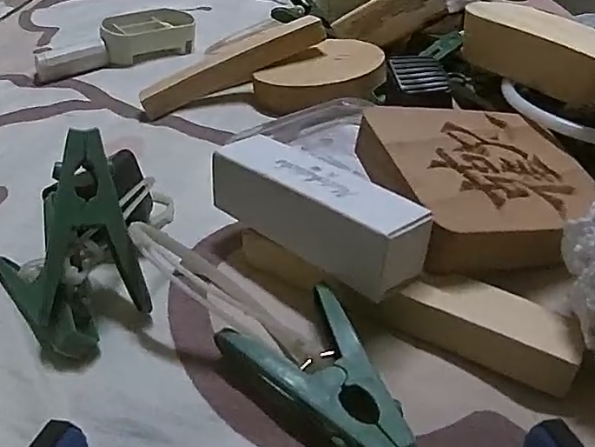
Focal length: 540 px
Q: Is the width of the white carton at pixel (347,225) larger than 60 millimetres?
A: No
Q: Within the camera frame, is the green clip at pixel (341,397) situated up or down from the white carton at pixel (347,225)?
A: Down
